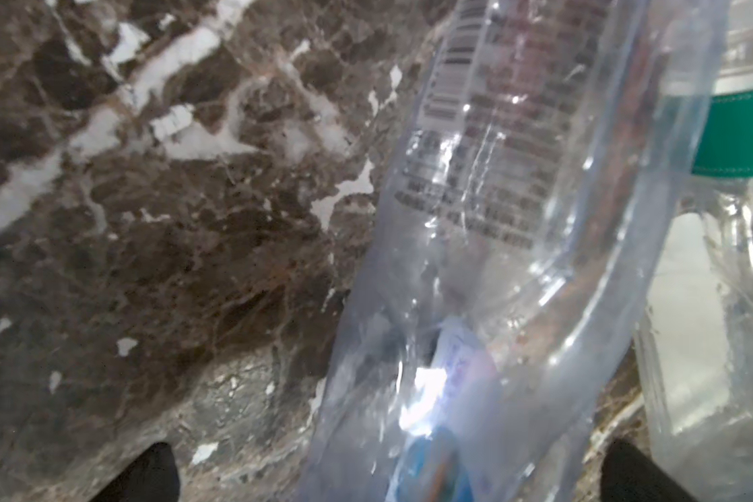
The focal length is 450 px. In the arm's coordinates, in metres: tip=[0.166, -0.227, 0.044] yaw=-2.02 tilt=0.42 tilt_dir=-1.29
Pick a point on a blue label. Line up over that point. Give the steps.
Blue label: pixel (438, 481)
Spot straight below the gripper: (351, 382)
Error right in the image: about 0.003 m
Error up in the image: about 0.010 m, after correcting for the viewing angle (in raw pixels, the point is below the landing spot)
Image right, in the arm's axes = (cos(yaw), sin(yaw)) = (cos(-2.02), sin(-2.02)) = (-0.434, -0.901)
Image up, in the arm's axes = (-sin(yaw), cos(yaw)) = (0.901, -0.434)
Move = error right * image right + error up * image up = 0.003 * (-0.434, -0.901) + 0.010 * (0.901, -0.434) = (0.008, -0.007) m
New position = tip + move = (0.166, -0.227) + (0.008, -0.007) = (0.174, -0.234) m
Distance to move = sqrt(0.008^2 + (-0.007)^2) = 0.011 m
Already lined up (within 0.02 m)? 0.011 < 0.02, so yes
